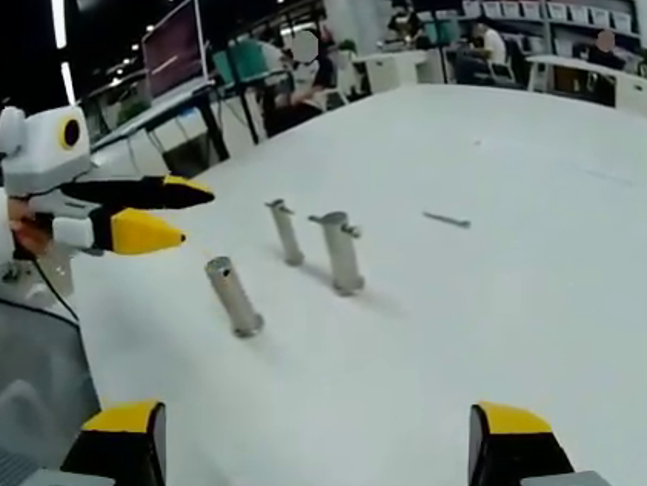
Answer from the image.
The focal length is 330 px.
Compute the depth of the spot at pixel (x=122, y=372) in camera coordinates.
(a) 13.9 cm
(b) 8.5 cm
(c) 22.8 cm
c
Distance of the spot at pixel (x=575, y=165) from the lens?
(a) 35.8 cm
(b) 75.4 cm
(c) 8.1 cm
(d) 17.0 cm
a
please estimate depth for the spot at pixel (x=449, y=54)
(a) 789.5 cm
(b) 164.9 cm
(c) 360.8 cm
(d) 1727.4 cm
c
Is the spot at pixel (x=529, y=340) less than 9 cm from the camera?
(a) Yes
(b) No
b
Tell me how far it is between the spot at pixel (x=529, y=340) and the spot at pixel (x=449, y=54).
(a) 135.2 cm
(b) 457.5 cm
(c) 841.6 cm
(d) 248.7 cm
b
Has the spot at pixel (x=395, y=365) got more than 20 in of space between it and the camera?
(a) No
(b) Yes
a
